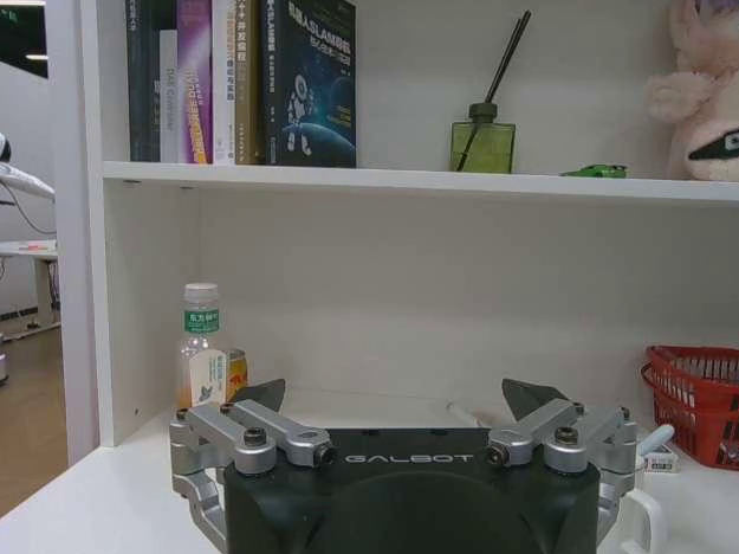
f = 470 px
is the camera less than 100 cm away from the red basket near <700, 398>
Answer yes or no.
yes
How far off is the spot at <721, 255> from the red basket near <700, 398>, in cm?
25.4 cm
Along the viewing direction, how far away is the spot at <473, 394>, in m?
0.761 m
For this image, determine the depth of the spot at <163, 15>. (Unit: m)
0.579 m
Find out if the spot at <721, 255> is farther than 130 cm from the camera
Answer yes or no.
no
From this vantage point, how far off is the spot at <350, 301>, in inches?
30.0 in
